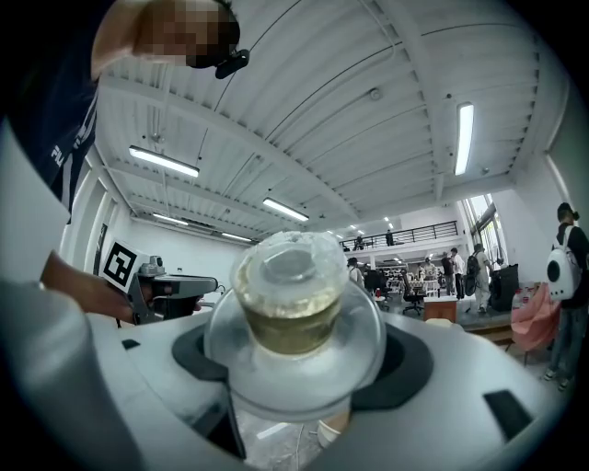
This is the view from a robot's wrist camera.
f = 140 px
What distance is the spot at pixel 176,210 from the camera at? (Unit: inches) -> It's roughly 139.5 in from the lens.
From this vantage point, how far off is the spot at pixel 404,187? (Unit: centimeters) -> The depth is 226.4 cm.
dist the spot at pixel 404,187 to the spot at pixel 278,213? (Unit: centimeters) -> My estimate is 314.4 cm.
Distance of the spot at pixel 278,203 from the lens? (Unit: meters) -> Roughly 2.696 m from the viewpoint.
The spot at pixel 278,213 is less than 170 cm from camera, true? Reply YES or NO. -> NO
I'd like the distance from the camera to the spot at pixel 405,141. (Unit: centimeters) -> The depth is 134.7 cm.
